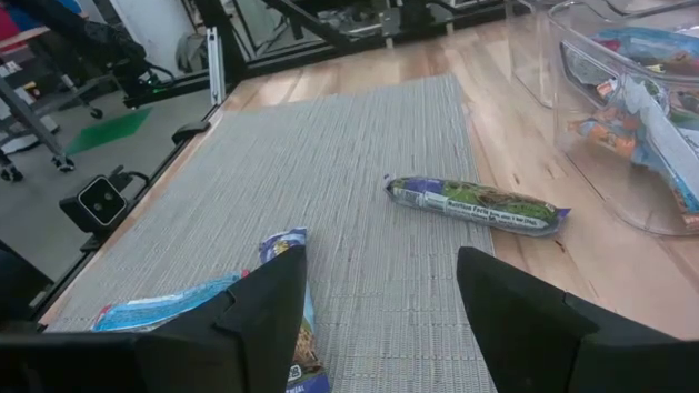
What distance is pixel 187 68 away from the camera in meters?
3.54

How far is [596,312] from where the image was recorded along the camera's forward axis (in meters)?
0.07

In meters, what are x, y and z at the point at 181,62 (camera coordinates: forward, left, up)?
(3.517, 1.647, 1.315)

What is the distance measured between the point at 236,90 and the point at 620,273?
2.180 ft

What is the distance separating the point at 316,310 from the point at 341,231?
0.252 ft

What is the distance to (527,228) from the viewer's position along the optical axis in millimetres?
247

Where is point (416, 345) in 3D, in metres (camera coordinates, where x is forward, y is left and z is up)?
(0.210, -0.039, -0.087)

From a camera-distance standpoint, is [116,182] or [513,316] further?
[116,182]

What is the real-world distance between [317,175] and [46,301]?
0.27m

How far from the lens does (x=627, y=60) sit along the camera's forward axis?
0.797 ft

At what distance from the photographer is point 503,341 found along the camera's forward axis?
3.15 inches

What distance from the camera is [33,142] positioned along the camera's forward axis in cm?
290.7

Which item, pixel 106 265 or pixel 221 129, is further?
pixel 221 129

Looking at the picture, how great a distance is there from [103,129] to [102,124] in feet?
0.44

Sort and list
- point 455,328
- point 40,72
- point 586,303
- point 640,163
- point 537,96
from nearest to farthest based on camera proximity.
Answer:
point 586,303
point 455,328
point 640,163
point 537,96
point 40,72

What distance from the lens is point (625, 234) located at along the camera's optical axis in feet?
0.77

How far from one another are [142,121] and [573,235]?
133.28 inches

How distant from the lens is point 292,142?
45.6cm

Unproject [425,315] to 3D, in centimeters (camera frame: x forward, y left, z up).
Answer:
(22.4, -4.7, -7.4)

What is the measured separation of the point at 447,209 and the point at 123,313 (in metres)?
0.25

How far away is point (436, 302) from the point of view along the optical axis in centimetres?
22.9

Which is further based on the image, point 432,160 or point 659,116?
point 432,160

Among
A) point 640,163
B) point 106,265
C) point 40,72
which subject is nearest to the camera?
point 640,163
